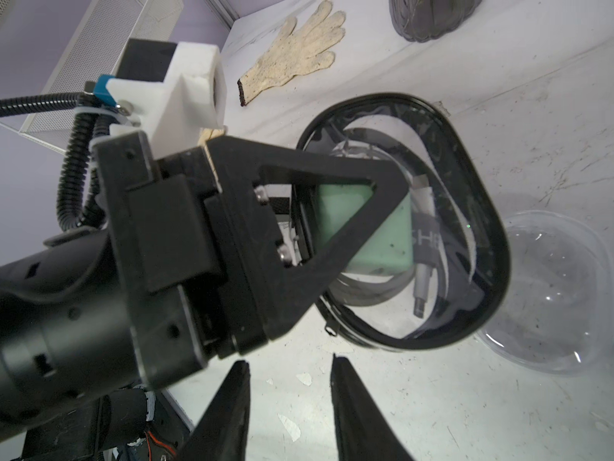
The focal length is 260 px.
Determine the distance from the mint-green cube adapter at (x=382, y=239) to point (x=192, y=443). 88 mm
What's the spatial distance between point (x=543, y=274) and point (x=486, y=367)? 81 mm
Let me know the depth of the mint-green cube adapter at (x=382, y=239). 110 mm
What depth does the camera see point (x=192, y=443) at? 59 mm
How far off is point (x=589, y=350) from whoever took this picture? 195 mm
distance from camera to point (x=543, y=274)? 217 mm
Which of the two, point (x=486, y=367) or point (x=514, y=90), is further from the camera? Point (x=514, y=90)
